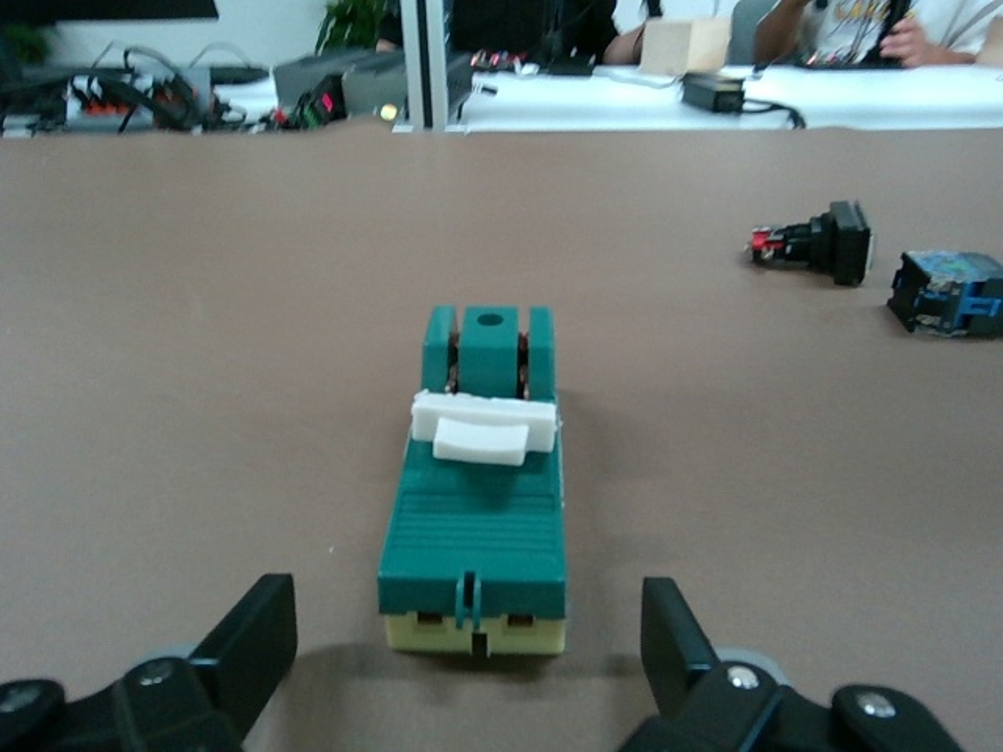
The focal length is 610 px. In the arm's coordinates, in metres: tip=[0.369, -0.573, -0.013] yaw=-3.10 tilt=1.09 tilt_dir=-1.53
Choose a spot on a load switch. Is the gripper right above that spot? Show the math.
Load switch: pixel (478, 502)
Where the gripper would land: (468, 612)
Offset right in the image: about 0.003 m
Offset up in the image: about 0.010 m
Image right, in the arm's axes = (cos(yaw), sin(yaw)) = (cos(-3.10), sin(-3.10)) = (-0.999, -0.042)
Image up, in the arm's axes = (-sin(yaw), cos(yaw)) = (0.042, -0.999)
Move = offset right * image right + offset up * image up = 0.003 * (-0.999, -0.042) + 0.010 * (0.042, -0.999) = (-0.003, -0.010) m
Goal = tip + move = (0.369, -0.573) + (-0.003, -0.010) = (0.366, -0.583) m
Length of the move = sqrt((-0.003)^2 + (-0.010)^2) = 0.010 m
Lined up (within 0.02 m)? 0.010 < 0.02, so yes
